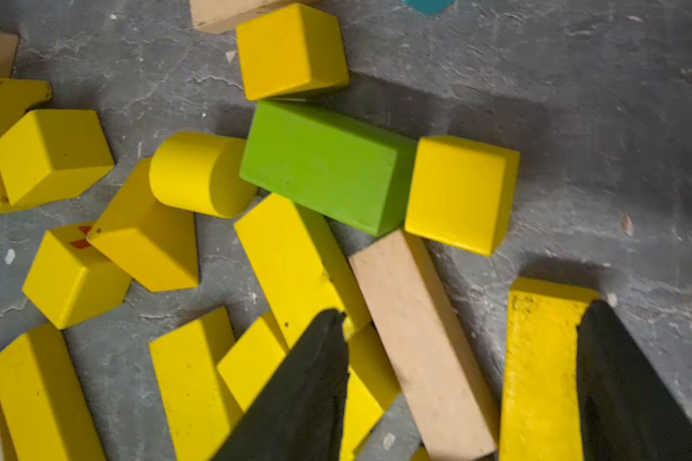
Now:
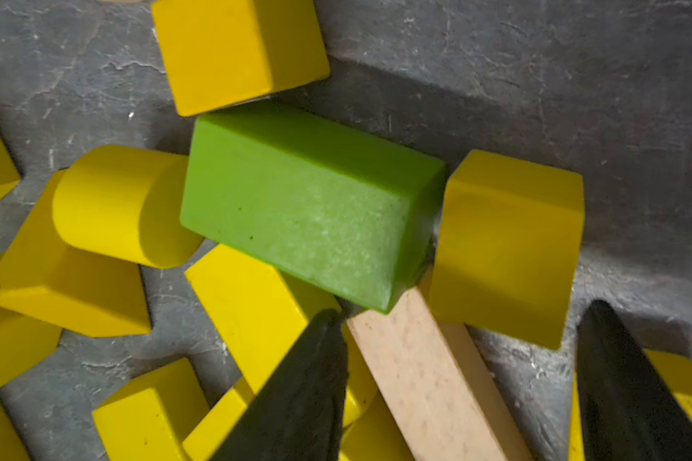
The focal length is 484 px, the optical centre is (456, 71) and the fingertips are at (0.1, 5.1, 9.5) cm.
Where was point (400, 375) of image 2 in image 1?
[384, 298]
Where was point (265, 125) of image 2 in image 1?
[304, 110]
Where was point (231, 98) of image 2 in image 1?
[285, 86]
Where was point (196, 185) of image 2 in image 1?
[254, 149]
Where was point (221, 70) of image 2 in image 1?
[278, 68]
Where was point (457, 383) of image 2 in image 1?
[426, 305]
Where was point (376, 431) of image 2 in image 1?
[367, 344]
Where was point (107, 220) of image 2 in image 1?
[186, 180]
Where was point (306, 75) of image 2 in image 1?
[333, 79]
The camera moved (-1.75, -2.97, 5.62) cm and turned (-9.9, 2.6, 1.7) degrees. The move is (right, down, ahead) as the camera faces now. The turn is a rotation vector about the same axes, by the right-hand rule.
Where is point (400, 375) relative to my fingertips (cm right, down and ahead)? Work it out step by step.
Match in image 1: (384, 298)
Lens distortion: small
Without the rotation = (384, 298) rotated by (9.9, -2.6, -1.7) degrees = (372, 206)
Parallax in y = 206 - 375 = -169 px
Pixels from centre = 206 - 71 = 135 px
Depth = (focal length * move down - pixels from centre * move ahead) / parallax = (484 * (-2.97) - 135 * 5.62) / (-169) = (-1437.48 - 758.7) / (-169) = -2196.18 / (-169) = 13.0 cm
Right of the camera ~ -1.5 cm
Down from the camera ~ 7.6 cm
From the fingertips = (right, down, depth) - fingertips = (-1.5, 7.6, 13.0) - (0.1, 5.1, 9.5) = (-1.6, 2.5, 3.5) cm
Is that point where the fingertips would close? no
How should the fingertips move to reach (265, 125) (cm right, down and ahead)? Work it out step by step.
Match in image 1: (304, 110)
Lens distortion: small
Without the rotation = (304, 110) rotated by (9.9, -2.6, -1.7) degrees = (279, 31)
Parallax in y = 31 - 125 = -94 px
Pixels from centre = 31 - 71 = -40 px
Depth = (focal length * move down - pixels from centre * move ahead) / parallax = (484 * (-2.97) - (-40) * 5.62) / (-94) = (-1437.48 - (-224.8)) / (-94) = -1212.68 / (-94) = 12.9 cm
Right of the camera ~ -5.1 cm
Down from the camera ~ 1.3 cm
From the fingertips = (right, down, depth) - fingertips = (-5.1, 1.3, 12.9) - (0.1, 5.1, 9.5) = (-5.2, -3.8, 3.4) cm
Is that point where the fingertips would close? no
